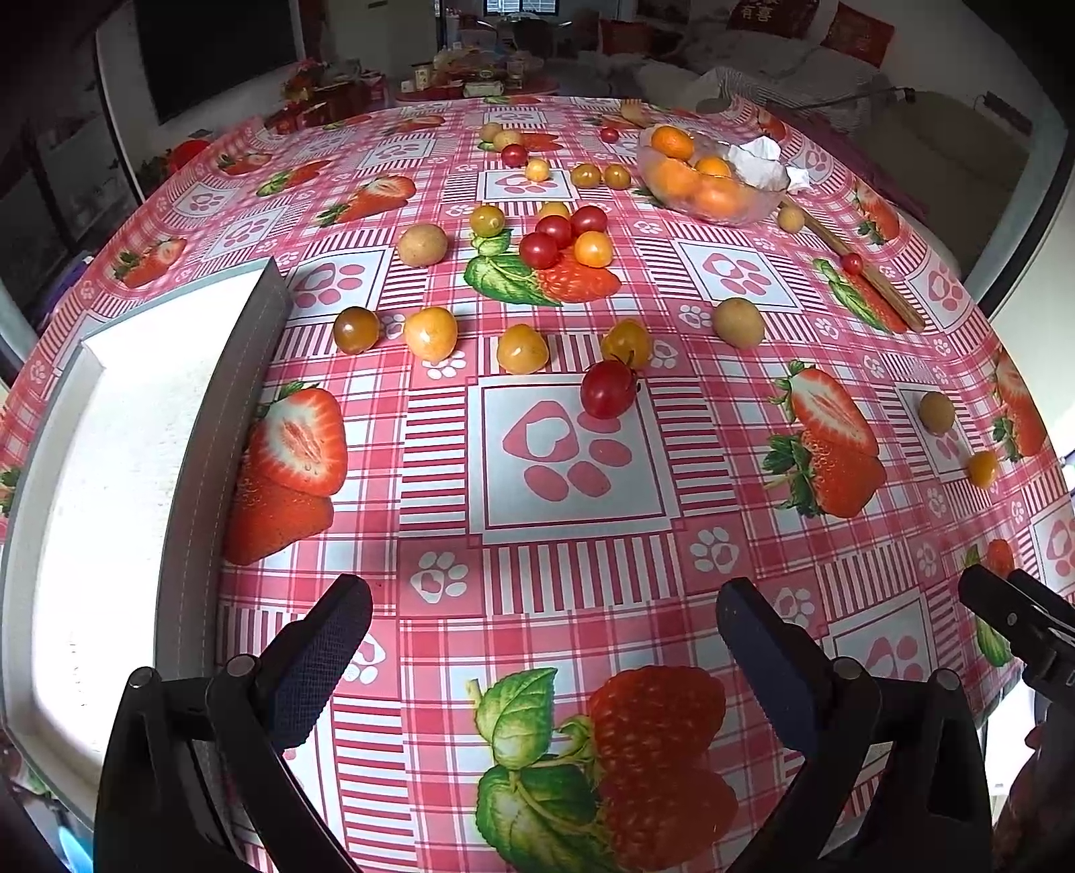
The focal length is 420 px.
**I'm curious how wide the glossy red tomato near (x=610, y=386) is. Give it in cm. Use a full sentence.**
The true width of the glossy red tomato near (x=610, y=386) is 2.2 cm.

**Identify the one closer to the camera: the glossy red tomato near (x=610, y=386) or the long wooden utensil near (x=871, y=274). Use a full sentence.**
Looking at the glossy red tomato near (x=610, y=386) and the long wooden utensil near (x=871, y=274), the camera sits closer to the glossy red tomato.

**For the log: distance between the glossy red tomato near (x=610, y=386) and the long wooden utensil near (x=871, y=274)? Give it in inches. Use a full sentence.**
The glossy red tomato near (x=610, y=386) and the long wooden utensil near (x=871, y=274) sit about 11.6 in from each other.

